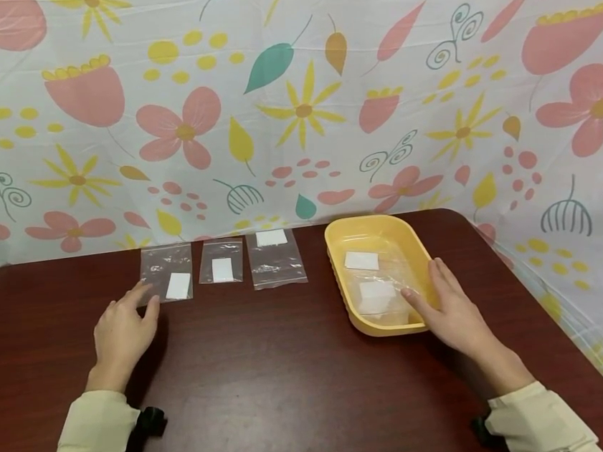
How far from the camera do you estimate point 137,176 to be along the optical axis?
20.53 inches

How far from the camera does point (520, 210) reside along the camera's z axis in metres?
0.66

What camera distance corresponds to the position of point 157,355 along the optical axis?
0.54 metres

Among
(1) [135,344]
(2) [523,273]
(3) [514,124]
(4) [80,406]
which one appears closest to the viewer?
(4) [80,406]

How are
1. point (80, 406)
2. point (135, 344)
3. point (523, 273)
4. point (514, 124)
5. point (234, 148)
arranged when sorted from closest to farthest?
point (80, 406) < point (135, 344) < point (234, 148) < point (514, 124) < point (523, 273)

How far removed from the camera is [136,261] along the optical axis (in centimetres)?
65.1

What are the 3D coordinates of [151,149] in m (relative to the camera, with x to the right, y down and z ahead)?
(-0.226, -0.129, 0.488)

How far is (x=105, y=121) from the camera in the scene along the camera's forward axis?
1.383 ft

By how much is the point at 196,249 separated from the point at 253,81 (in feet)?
1.30

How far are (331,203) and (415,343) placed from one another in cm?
30.4

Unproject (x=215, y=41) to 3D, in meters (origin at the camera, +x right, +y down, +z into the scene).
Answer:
(-0.103, -0.245, 0.393)

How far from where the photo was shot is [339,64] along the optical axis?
16.69 inches

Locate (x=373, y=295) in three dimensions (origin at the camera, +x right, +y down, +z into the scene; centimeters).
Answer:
(12.1, 13.2, 60.3)

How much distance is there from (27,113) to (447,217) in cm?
78.4

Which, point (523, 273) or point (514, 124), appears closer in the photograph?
point (514, 124)

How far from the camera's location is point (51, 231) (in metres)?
0.57

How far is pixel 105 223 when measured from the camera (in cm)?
59.7

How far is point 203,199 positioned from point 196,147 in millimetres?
128

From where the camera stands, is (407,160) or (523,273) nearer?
(407,160)

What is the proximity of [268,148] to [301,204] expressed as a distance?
175 mm

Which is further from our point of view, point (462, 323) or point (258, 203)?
point (258, 203)

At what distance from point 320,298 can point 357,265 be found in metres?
0.10

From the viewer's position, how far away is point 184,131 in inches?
18.81
